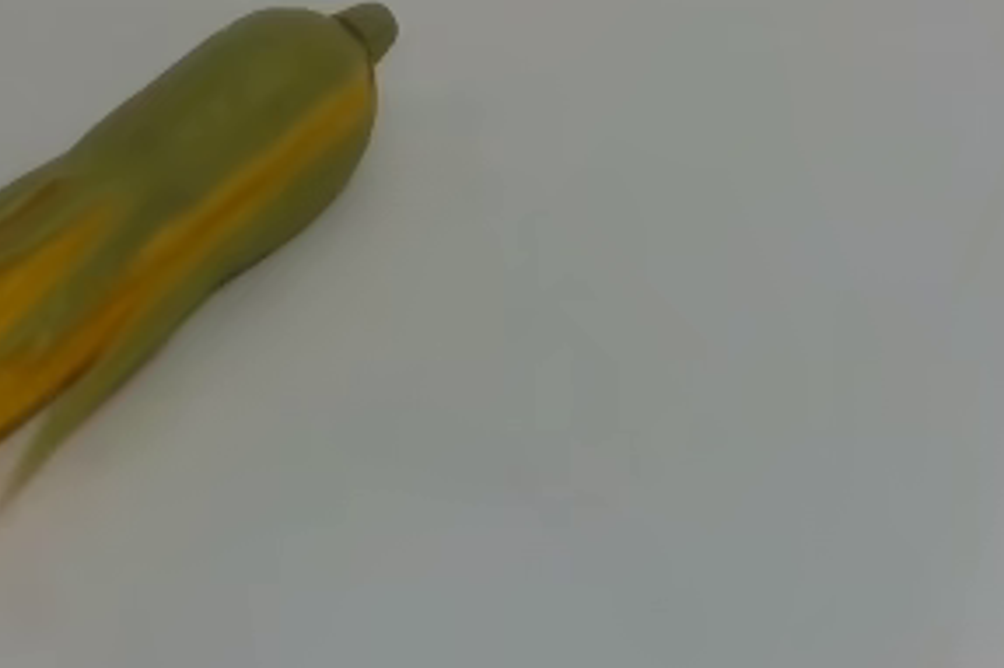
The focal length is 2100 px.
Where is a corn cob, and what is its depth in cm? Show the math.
Location: (54, 285)
Edges: (28, 177), (146, 359)
Size in the image = sqrt((146 - 28)^2 + (359 - 177)^2) = 217 px
True size: about 4.9 cm
Depth = focal length * true size / size in the image = 2100 * 4.9 / 217 = 47.4 cm
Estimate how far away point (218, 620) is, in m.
0.469
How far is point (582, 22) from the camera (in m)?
0.605
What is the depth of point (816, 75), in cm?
59.2
